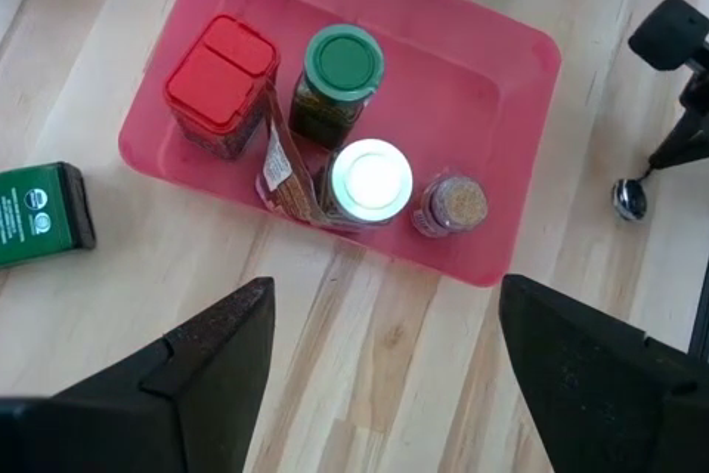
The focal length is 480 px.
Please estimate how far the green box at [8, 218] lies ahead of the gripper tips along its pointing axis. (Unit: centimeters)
about 17.4 centimeters
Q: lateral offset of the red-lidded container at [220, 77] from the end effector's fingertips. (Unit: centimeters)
left by 8.3 centimeters
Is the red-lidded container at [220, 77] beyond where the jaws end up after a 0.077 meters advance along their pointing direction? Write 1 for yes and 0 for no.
1
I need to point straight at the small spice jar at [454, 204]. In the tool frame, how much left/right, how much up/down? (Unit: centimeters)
right by 6.0 centimeters / down by 4.9 centimeters
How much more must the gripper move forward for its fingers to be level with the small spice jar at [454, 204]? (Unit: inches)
about 8.0 inches
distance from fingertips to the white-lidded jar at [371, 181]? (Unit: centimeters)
about 15.0 centimeters
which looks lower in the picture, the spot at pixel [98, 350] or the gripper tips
the spot at pixel [98, 350]
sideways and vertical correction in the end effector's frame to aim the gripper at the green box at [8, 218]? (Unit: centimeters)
left by 21.8 centimeters / down by 4.7 centimeters
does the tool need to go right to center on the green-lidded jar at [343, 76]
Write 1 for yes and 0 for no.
0
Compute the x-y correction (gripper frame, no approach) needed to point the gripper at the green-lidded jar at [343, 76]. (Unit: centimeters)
left by 1.3 centimeters / up by 3.6 centimeters
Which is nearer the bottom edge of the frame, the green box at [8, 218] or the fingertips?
the fingertips
